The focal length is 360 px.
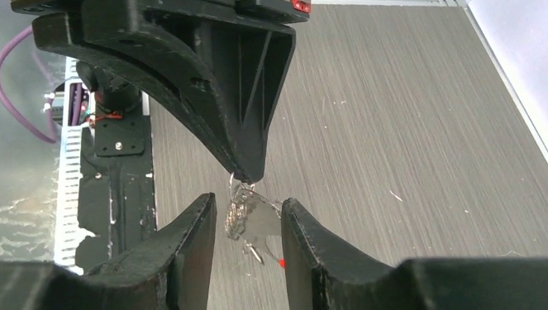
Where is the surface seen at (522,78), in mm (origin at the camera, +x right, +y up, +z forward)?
(509, 157, 758)

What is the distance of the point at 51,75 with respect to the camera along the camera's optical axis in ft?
1.793

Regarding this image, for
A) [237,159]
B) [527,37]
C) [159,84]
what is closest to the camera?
[159,84]

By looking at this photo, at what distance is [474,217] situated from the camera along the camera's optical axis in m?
0.598

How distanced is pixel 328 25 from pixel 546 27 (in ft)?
1.346

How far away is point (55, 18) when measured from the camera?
0.107 metres

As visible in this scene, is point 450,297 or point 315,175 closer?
point 450,297

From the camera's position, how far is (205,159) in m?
0.542

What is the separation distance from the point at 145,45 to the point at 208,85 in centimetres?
3.0

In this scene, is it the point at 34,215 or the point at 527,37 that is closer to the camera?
the point at 34,215

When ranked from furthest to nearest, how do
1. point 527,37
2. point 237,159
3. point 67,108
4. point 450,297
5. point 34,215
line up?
point 527,37, point 67,108, point 34,215, point 237,159, point 450,297

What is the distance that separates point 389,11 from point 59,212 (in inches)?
29.00

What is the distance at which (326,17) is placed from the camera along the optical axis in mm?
737

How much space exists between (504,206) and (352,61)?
366mm

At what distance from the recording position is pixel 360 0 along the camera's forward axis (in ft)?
2.607

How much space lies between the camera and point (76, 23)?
4.26 inches

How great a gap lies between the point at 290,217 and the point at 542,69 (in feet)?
2.666

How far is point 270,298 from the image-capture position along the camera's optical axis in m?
0.474

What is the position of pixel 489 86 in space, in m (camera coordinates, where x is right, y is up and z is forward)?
(0.436, 0.139, 0.746)

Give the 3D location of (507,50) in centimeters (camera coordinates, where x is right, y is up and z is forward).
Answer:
(49.7, 22.3, 78.6)

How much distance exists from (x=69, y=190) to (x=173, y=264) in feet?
1.563

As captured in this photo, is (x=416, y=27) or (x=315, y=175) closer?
(x=315, y=175)

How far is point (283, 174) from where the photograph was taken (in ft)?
1.834
